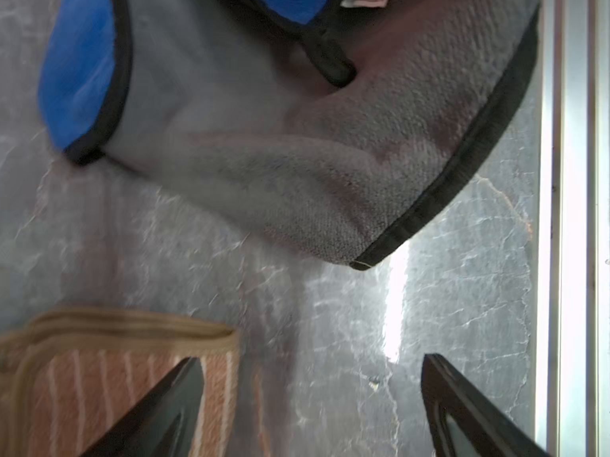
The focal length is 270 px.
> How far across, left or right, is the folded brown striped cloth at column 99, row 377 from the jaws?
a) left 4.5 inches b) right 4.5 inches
a
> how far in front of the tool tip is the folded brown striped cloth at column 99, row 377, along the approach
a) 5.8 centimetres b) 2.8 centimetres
b
